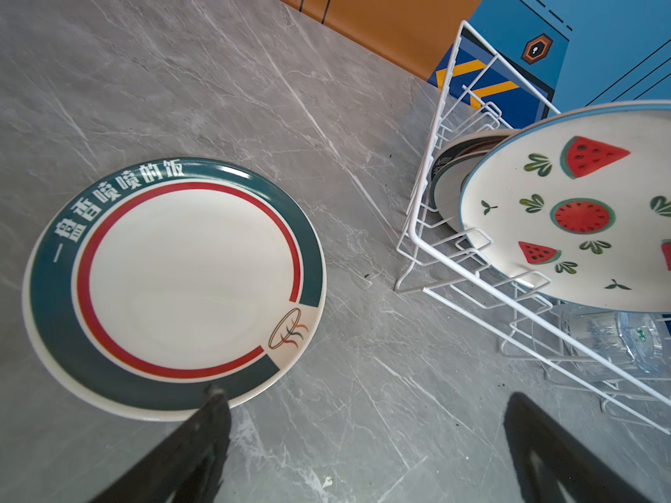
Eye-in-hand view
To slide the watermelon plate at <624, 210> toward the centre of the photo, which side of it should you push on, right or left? right
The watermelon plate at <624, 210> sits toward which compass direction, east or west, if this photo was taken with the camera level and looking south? west
